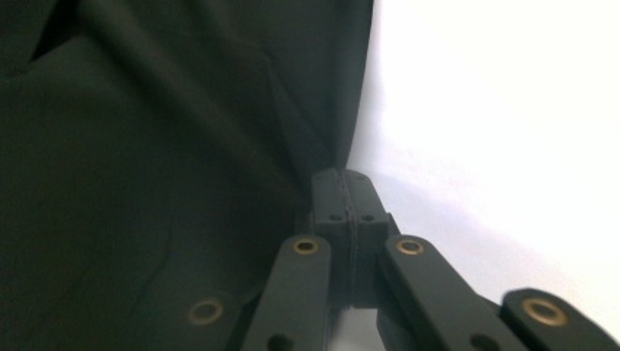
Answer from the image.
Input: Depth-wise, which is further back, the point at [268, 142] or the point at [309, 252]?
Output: the point at [268, 142]
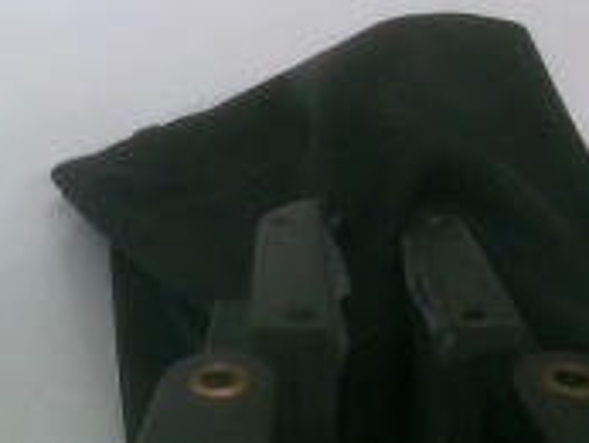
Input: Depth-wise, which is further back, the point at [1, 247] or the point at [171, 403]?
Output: the point at [1, 247]
